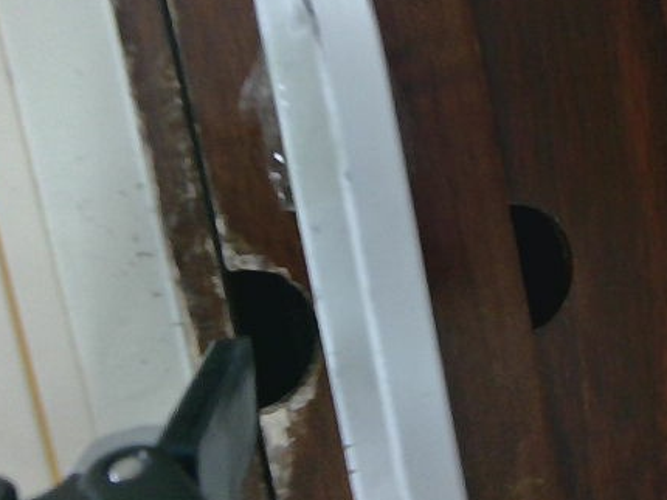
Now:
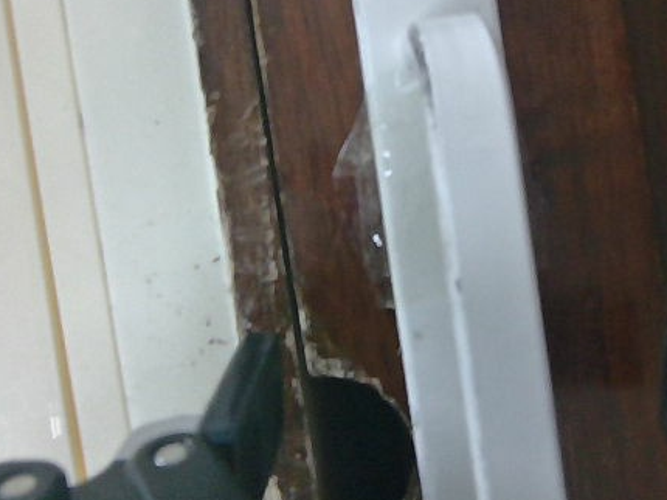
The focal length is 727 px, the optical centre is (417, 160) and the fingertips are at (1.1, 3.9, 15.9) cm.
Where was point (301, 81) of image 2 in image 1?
[207, 32]
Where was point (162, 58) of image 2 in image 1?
[80, 19]
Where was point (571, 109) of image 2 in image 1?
[428, 47]
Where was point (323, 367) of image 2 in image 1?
[239, 262]
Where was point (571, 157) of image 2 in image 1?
[430, 85]
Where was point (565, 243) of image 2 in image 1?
[429, 152]
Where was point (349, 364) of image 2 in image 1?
[261, 258]
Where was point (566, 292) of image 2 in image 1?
[432, 191]
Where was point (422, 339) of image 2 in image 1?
[320, 232]
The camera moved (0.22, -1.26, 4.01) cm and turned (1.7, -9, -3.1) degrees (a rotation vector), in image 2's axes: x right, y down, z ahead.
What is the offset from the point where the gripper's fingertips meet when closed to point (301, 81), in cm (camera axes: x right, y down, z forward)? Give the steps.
Same point in image 1: (207, 32)
Lens distortion: small
Corrected for the turn = (207, 32) rotated by (-1.7, 9, 3.1) degrees = (333, 50)
Shift in x = 333 - 301 = 32 px
Pixels from centre = 333 - 417 = -84 px
Depth = (focal length × move right - pixels from centre × move ahead) / shift = (727 × 0.22 - (-84) × 4.01) / 32 = (159.94 - (-336.84)) / 32 = 496.78 / 32 = 15.5 cm
Right of the camera = (x - centre x) × depth / focal length = (301 - 417) × 15.5 / 727 = -2.5 cm
Down from the camera = (y - centre y) × depth / focal length = (81 - 160) × 15.5 / 727 = -1.7 cm
Offset = (right, down, depth) - fingertips = (-2.5, -1.7, 15.5) - (1.1, 3.9, 15.9) = (-3.6, -5.6, -0.4) cm
Would closing now pinch that exact spot? no
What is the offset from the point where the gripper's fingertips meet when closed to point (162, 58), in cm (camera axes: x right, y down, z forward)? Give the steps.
Same point in image 1: (80, 19)
Lens distortion: small
Corrected for the turn = (80, 19) rotated by (-1.7, 9, 3.1) degrees = (219, 35)
Shift in x = 219 - 162 = 57 px
Pixels from centre = 219 - 417 = -198 px
Depth = (focal length × move right - pixels from centre × move ahead) / shift = (727 × 0.22 - (-198) × 4.01) / 57 = (159.94 - (-793.98)) / 57 = 953.92 / 57 = 16.7 cm
Right of the camera = (x - centre x) × depth / focal length = (162 - 417) × 16.7 / 727 = -5.9 cm
Down from the camera = (y - centre y) × depth / focal length = (58 - 160) × 16.7 / 727 = -2.3 cm
Offset = (right, down, depth) - fingertips = (-5.9, -2.3, 16.7) - (1.1, 3.9, 15.9) = (-7.0, -6.2, 0.8) cm
Would closing now pinch that exact spot? no
